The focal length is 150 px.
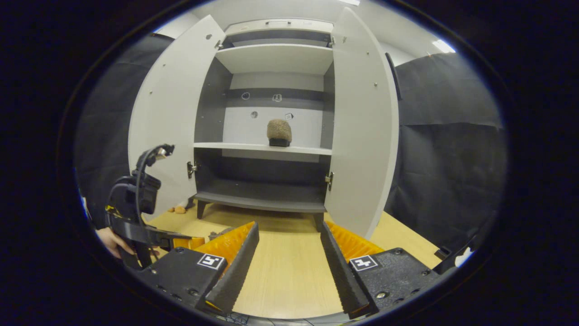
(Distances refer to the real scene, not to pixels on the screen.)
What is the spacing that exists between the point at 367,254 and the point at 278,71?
2.664 ft

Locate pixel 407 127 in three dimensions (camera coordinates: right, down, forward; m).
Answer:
(0.936, -0.354, 0.830)

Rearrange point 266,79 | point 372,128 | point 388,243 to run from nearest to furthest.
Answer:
point 372,128
point 388,243
point 266,79

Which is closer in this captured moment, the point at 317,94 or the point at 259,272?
the point at 259,272

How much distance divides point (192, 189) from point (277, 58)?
2.248ft

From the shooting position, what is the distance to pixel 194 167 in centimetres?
41.9

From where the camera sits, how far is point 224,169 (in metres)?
0.66

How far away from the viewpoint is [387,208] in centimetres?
104.1

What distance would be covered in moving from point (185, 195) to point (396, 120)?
566mm

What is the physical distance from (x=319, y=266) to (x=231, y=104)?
2.708ft

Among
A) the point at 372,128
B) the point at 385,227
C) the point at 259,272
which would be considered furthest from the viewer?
the point at 385,227

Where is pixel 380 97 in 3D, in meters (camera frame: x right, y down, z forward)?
(0.138, -0.121, 0.167)

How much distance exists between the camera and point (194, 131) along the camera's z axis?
411 mm

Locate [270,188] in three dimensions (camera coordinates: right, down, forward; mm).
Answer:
(-83, 100, 584)

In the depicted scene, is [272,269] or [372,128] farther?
[272,269]

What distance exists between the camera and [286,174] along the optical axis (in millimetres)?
659

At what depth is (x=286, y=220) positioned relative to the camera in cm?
52.6

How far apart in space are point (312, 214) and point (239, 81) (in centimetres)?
81.9

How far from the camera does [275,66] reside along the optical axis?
53.5cm

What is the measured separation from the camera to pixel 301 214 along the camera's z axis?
1.895 feet

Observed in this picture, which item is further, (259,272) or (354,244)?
(259,272)

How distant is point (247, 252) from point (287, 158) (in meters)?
0.56

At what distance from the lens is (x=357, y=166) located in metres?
0.25
